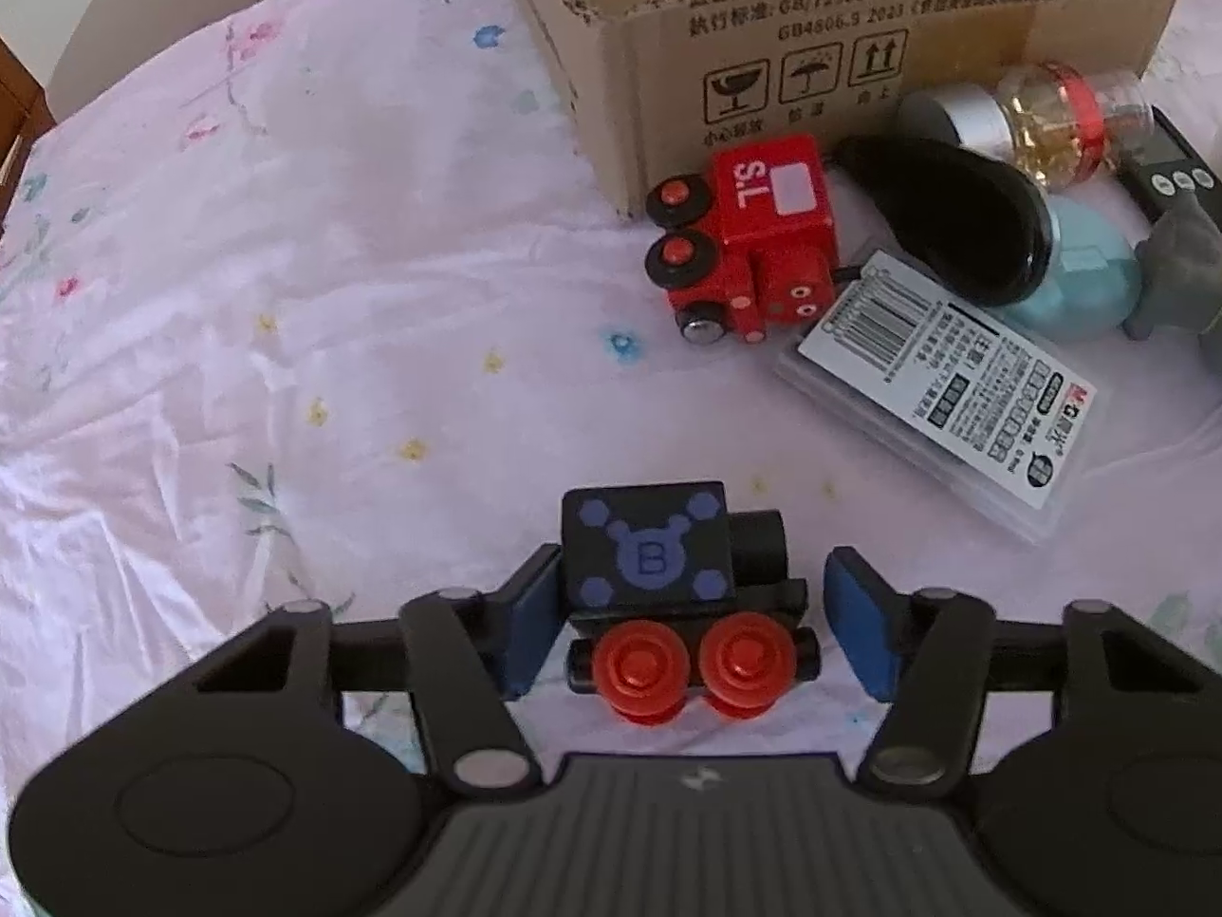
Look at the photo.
The width of the red toy train is 1.9 inches.
The real-world distance between the red toy train @ [747, 258] and the labelled plastic case @ [963, 395] is approximately 2.6 inches.
